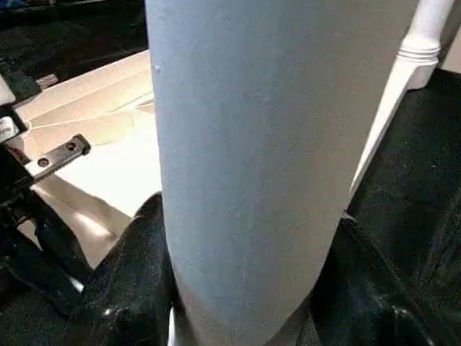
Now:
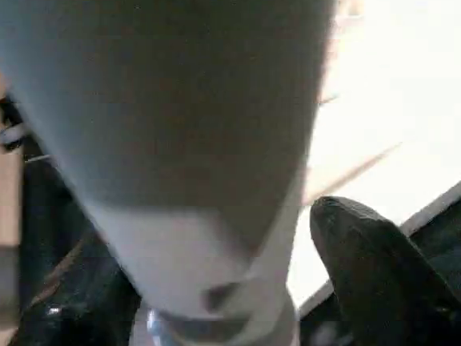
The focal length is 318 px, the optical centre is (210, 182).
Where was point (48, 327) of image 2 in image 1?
on the gripper
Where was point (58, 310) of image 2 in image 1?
on the gripper
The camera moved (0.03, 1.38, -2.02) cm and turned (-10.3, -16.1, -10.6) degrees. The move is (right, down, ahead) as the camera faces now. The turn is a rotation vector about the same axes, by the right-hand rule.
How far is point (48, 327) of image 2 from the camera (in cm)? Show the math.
Match in image 1: it moves with the camera, so can't triangulate
Depth ≈ 5.3 cm
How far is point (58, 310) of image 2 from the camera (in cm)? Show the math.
Match in image 1: it moves with the camera, so can't triangulate
Depth ≈ 5.6 cm
